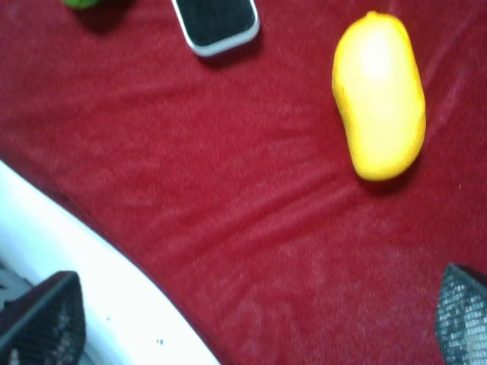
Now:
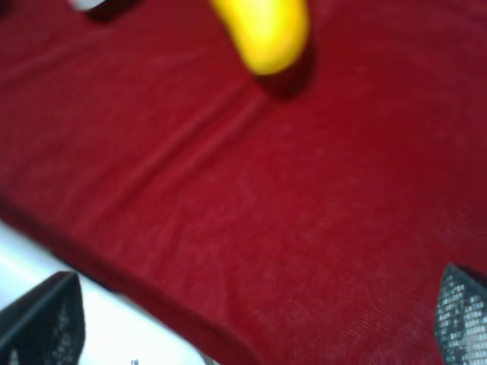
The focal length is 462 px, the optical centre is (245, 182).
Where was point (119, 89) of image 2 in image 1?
[218, 140]
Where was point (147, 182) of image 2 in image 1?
[225, 237]
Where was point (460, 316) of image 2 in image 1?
on the gripper
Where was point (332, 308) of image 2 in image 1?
out of view
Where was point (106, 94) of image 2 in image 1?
[205, 142]
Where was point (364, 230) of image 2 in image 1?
[417, 337]
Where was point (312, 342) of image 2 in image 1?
out of view
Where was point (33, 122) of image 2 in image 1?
[129, 150]
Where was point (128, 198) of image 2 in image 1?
[204, 247]
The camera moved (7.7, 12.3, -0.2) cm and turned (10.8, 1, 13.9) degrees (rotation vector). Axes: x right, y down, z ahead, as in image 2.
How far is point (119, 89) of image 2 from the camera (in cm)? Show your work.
Same point in image 1: (218, 140)
Lens distortion: small
Corrected for the turn = (218, 140) rotated by (-10.8, -1, -13.9) degrees = (211, 235)
Shift in y = 235 - 89 = 146 px
Pixels from centre = 235 - 182 = 53 px
Depth = (focal length * move down - pixels from centre * move ahead) / shift = (462 * 12.3 - 53 * (-0.2)) / 146 = (5682.6 - (-10.6)) / 146 = 5693.2 / 146 = 39.0 cm
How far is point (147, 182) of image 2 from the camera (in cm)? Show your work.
Same point in image 1: (225, 237)
Lens distortion: small
Corrected for the turn = (225, 237) rotated by (-10.8, -1, -13.9) degrees = (241, 332)
Shift in y = 332 - 182 = 150 px
Pixels from centre = 332 - 182 = 150 px
Depth = (focal length * move down - pixels from centre * move ahead) / shift = (462 * 12.3 - 150 * (-0.2)) / 150 = (5682.6 - (-30)) / 150 = 5712.6 / 150 = 38.1 cm
